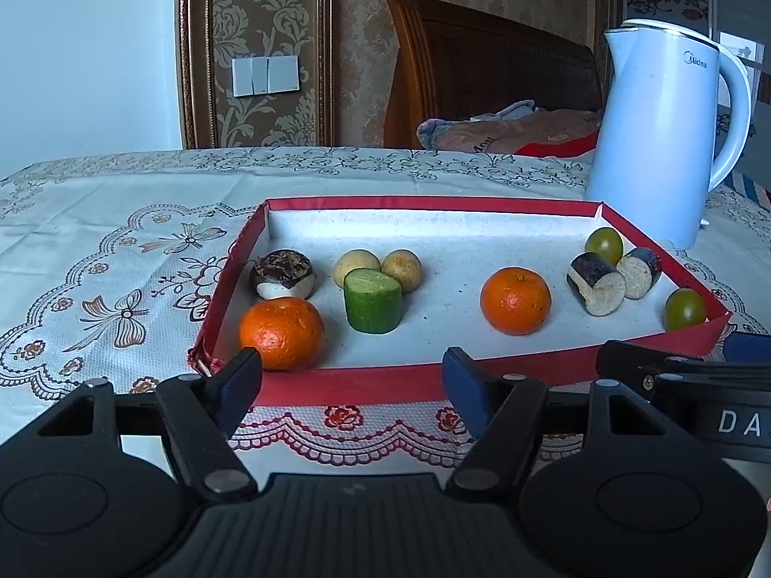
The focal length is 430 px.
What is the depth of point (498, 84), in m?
1.437
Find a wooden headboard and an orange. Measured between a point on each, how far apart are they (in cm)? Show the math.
Wooden headboard: pixel (465, 63), depth ~ 129.0 cm
Orange: pixel (286, 330), depth ~ 20.3 cm
Offset across the image ~ 78.7 cm
Depth offset = 129.0 - 20.3 = 108.7 cm
Total distance = sqrt(offset across the image**2 + depth offset**2) = sqrt(78.7**2 + 108.7**2) = 134.2 cm
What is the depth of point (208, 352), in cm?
19.1
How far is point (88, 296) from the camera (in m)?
0.275
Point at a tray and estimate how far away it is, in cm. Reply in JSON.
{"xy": [462, 238], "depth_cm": 35.9}
